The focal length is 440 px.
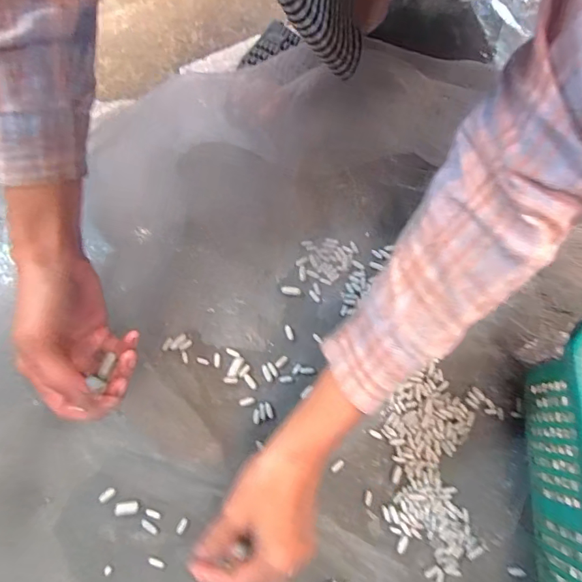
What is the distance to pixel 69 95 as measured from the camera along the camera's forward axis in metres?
0.30

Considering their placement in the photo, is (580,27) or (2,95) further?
(2,95)

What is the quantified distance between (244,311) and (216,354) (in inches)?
1.89

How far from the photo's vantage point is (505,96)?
0.23 metres

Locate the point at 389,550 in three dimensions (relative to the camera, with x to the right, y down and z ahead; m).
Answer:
(0.083, 0.218, 0.371)

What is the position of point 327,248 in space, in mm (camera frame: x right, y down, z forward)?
(37, -43, 445)

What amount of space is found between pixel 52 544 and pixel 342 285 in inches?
13.32

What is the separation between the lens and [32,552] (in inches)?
14.35

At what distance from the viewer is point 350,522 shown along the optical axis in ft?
1.25

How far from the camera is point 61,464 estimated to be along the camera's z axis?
0.38 metres

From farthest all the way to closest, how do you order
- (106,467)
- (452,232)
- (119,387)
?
(106,467) > (119,387) > (452,232)

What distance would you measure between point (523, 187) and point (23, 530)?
443mm

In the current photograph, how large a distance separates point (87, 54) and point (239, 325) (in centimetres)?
24.5

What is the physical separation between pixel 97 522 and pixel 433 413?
0.31 metres

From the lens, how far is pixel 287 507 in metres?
0.29

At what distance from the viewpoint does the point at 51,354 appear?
28.6 centimetres

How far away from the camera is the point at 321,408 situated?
294 mm

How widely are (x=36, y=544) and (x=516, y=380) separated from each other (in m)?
0.44

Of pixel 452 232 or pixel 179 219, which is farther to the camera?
pixel 179 219

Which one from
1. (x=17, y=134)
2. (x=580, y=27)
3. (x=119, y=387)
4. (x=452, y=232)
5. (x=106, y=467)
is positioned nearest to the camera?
(x=580, y=27)

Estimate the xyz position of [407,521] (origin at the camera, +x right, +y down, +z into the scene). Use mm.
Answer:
(99, 197, 378)

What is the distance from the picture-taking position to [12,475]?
0.36 metres

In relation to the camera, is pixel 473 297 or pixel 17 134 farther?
pixel 17 134
